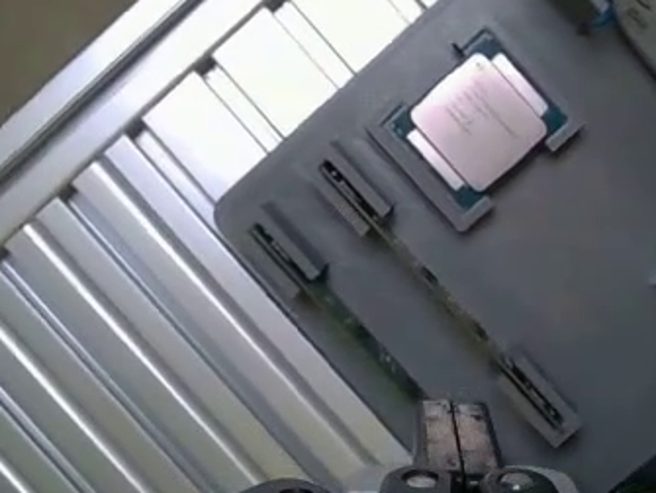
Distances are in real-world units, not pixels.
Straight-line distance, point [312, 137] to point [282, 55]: 37 millimeters.
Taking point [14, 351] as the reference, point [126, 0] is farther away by 848 millimeters.
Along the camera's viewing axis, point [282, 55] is 318 millimeters out.
